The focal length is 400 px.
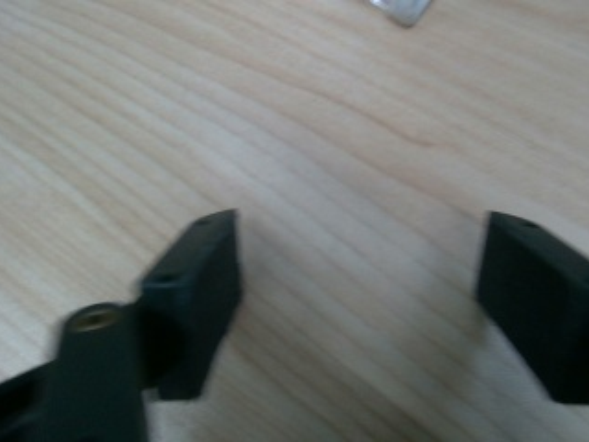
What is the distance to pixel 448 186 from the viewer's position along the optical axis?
118mm

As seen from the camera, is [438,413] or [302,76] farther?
[302,76]

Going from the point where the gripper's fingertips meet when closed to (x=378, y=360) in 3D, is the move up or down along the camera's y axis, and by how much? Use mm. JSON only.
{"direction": "down", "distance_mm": 28}

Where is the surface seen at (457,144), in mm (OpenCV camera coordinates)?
(52, -24, 124)

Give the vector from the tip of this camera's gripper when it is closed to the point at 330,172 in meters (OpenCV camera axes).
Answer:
(-0.005, -0.021, 0.010)

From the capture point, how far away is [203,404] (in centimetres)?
9.6

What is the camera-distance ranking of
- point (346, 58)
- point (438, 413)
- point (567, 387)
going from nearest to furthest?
1. point (567, 387)
2. point (438, 413)
3. point (346, 58)

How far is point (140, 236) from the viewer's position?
115mm

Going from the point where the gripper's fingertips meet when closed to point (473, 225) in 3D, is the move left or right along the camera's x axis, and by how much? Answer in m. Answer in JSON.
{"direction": "right", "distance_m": 0.036}

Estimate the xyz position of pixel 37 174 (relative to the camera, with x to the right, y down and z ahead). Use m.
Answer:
(-0.077, -0.014, 0.125)

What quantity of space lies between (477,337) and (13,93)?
162mm

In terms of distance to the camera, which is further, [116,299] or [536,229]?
[116,299]

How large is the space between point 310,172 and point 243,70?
4.7 cm

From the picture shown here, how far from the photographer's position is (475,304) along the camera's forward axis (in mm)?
103

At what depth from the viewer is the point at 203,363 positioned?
0.071 metres

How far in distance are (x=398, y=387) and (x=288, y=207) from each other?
0.056m

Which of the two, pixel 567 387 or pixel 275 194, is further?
pixel 275 194

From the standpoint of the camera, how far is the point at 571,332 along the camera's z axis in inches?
2.42

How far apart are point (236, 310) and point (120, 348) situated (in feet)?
0.151

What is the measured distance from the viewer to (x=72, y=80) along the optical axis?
14.0cm

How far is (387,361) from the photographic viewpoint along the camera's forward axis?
98 millimetres

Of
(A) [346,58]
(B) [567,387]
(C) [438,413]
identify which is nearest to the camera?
(B) [567,387]

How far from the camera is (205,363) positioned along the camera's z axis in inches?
2.86

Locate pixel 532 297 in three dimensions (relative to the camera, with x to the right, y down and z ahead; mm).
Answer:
(44, 14, 70)

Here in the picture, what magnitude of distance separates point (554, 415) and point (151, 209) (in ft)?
0.386

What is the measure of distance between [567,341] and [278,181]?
0.082 m

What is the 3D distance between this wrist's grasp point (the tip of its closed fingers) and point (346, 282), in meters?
0.011
